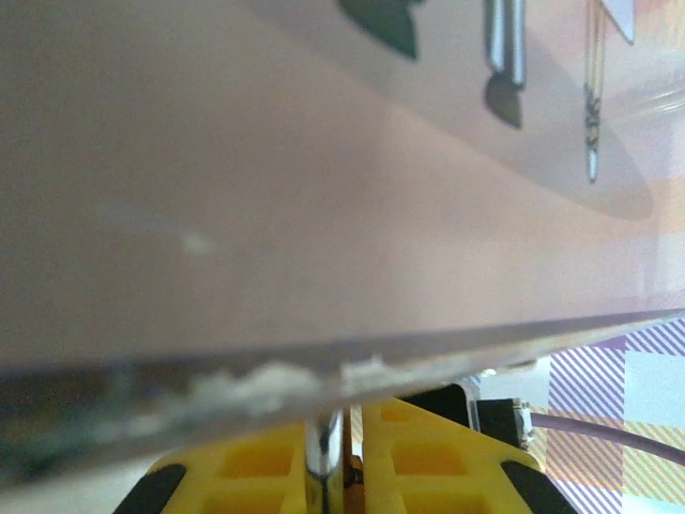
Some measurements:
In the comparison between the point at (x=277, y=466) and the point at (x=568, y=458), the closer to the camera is the point at (x=277, y=466).
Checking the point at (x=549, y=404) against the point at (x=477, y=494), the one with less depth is the point at (x=477, y=494).
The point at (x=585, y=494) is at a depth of 53.0 centimetres.
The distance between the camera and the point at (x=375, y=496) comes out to 6.0 centimetres.
